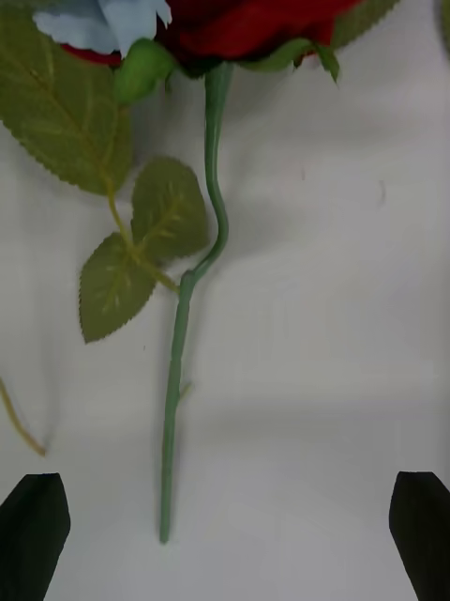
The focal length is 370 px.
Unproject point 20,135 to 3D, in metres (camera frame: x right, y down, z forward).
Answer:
(-0.071, -0.059, 0.129)

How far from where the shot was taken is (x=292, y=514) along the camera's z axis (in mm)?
213

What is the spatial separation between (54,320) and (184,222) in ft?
0.291

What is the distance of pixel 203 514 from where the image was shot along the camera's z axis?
0.707 feet

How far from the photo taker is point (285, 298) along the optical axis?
0.167 metres

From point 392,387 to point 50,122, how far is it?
187 mm

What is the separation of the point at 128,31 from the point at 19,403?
178 millimetres

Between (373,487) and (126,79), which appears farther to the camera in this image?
(373,487)

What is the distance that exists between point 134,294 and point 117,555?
0.176 metres

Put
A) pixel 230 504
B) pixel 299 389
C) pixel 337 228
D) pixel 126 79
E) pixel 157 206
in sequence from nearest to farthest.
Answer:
pixel 126 79, pixel 157 206, pixel 337 228, pixel 299 389, pixel 230 504

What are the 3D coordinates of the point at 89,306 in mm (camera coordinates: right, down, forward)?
(-61, 2, 171)

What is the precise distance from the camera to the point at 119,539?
22.5cm

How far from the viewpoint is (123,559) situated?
0.758 ft

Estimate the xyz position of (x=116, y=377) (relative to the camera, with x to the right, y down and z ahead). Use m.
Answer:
(-0.052, 0.038, 0.184)

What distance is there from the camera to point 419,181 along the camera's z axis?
0.485ft

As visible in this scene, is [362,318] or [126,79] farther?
[362,318]

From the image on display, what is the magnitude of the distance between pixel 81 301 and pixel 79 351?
0.027m

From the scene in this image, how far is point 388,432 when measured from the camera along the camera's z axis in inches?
7.52

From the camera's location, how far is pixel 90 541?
22.6 cm

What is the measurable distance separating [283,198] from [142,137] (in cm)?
6.1

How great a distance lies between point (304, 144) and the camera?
144 mm

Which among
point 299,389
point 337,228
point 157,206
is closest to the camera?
point 157,206

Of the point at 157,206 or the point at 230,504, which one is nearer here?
the point at 157,206
